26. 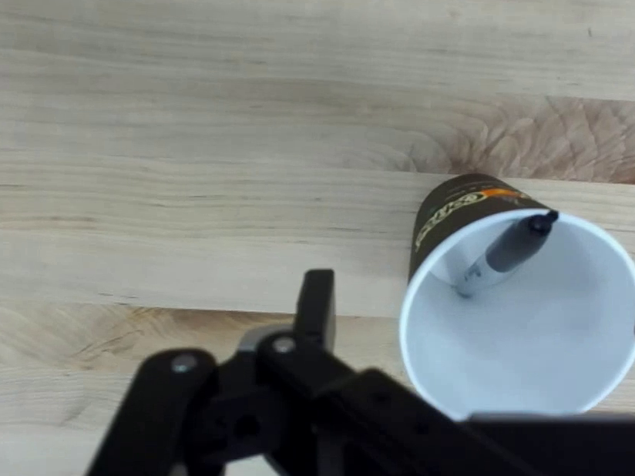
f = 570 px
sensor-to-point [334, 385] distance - 3.7 inches
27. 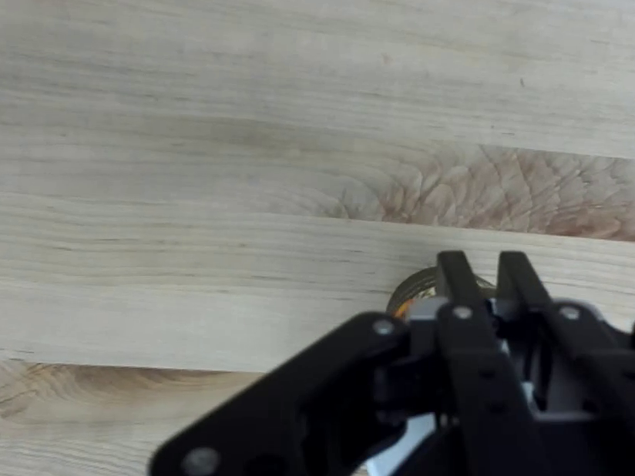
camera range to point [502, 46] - 10.1 inches
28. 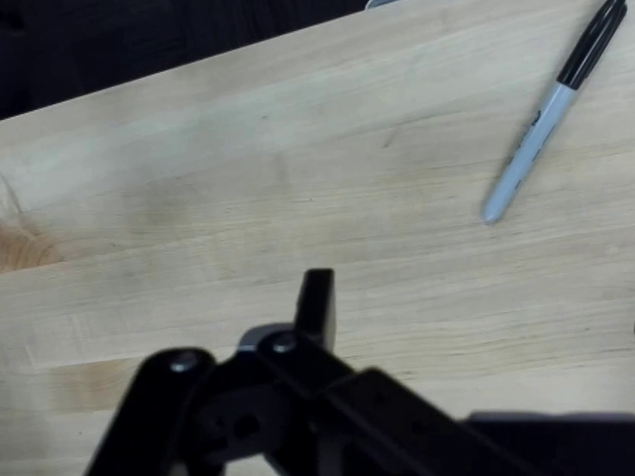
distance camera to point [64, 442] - 20.5 inches
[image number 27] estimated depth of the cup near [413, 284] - 11.0 inches
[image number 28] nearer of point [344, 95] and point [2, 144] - point [344, 95]
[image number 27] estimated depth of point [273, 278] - 11.3 inches
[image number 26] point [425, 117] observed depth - 10.9 inches
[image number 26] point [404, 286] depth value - 12.3 inches
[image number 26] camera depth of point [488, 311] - 10.4 inches
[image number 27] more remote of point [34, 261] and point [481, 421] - point [34, 261]
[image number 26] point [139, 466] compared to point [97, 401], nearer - point [139, 466]
